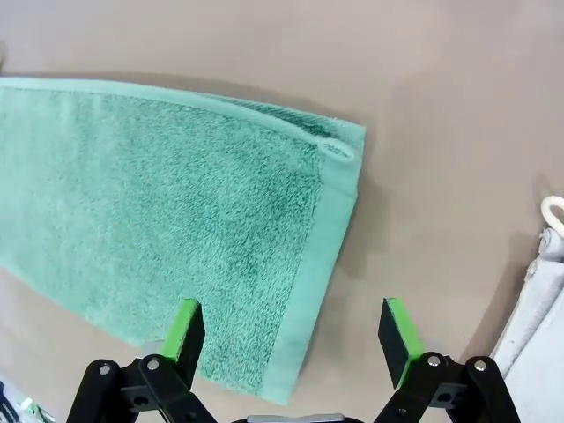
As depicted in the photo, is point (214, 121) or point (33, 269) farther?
point (33, 269)

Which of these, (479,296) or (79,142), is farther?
(79,142)

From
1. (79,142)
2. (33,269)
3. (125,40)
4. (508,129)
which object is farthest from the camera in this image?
(33,269)

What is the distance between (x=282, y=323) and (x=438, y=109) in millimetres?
142

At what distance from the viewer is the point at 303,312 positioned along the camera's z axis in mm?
175

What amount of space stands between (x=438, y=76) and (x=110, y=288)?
24.2cm

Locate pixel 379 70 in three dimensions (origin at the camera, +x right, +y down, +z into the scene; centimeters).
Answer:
(4.5, -6.9, 13.6)

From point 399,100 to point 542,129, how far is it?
0.083 meters

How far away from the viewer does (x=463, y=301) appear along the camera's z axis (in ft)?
0.520

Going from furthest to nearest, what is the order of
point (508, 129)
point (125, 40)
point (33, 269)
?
point (33, 269) > point (125, 40) > point (508, 129)

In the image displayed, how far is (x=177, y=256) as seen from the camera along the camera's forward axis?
182 mm

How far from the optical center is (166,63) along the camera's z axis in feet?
0.503

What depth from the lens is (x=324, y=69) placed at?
141mm

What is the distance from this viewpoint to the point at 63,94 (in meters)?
0.170

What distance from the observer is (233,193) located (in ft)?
0.535

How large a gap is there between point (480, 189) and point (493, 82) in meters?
0.056

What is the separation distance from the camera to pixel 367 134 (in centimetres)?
14.6

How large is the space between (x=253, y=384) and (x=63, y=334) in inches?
7.65

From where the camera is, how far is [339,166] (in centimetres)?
14.5

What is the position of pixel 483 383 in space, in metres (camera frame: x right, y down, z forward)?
(0.060, 0.050, 0.074)

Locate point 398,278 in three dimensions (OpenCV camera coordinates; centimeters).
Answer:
(6.1, 3.3, 16.2)

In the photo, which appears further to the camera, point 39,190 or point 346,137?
point 39,190

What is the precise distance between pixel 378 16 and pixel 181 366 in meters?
0.172
